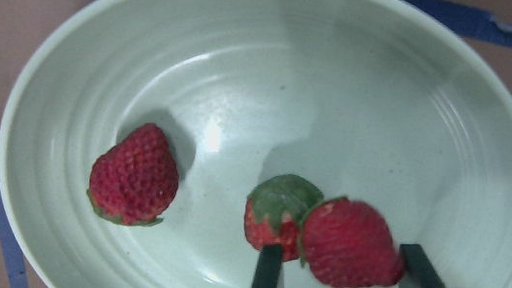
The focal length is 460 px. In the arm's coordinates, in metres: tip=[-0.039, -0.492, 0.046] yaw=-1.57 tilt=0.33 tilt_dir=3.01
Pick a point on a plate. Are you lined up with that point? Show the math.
Plate: at (273, 70)
Spot straight below the gripper: (342, 211)
Offset right in the picture ~ -0.024 m
Offset up in the picture ~ 0.063 m
Picture right, in the arm's axes = (cos(yaw), sin(yaw)) = (cos(-1.57), sin(-1.57)) = (0.001, -1.000)
Picture up, in the arm's axes = (-sin(yaw), cos(yaw)) = (1.000, 0.001)
Move = offset right * picture right + offset up * picture up = -0.024 * (0.001, -1.000) + 0.063 * (1.000, 0.001) = (0.063, 0.024) m
New position = tip + move = (-0.039, -0.492) + (0.063, 0.024) = (0.024, -0.468) m
Length of the move = sqrt(0.063**2 + 0.024**2) = 0.067 m
Lined up (within 0.02 m)? 0.067 >= 0.02, so no
